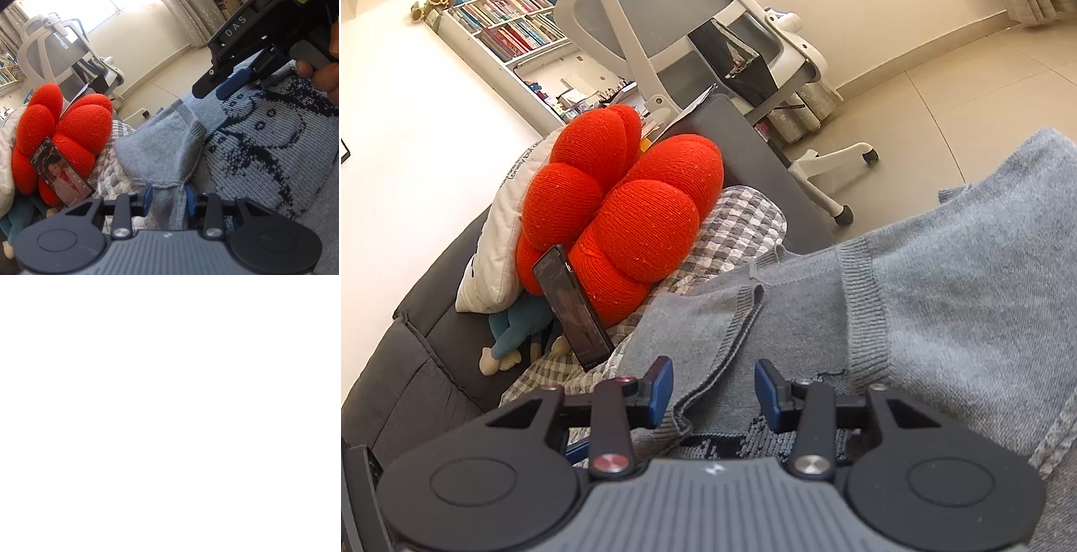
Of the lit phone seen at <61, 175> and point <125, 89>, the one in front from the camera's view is the lit phone seen at <61, 175>.
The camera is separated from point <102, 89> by 80 centimetres.
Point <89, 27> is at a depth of 135 centimetres.
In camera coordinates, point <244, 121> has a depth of 16 centimetres.
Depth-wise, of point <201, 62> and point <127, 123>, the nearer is point <127, 123>.
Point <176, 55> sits 186 centimetres from the camera.
